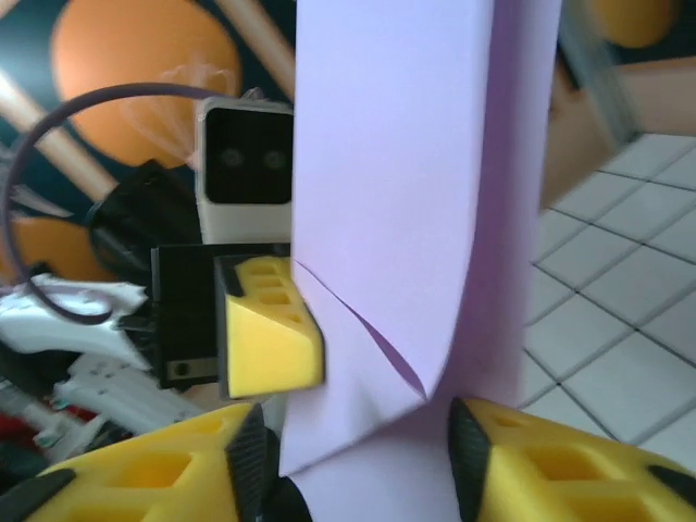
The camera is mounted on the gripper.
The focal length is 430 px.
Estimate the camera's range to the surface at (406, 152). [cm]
I'd estimate 8 cm.
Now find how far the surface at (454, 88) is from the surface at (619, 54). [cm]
Somewhere around 80 cm.
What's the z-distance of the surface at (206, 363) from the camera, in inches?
8 in or so.
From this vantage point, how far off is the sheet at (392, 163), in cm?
About 9 cm from the camera.
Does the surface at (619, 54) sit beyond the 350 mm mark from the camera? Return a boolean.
True
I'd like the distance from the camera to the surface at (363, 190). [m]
0.10 m.
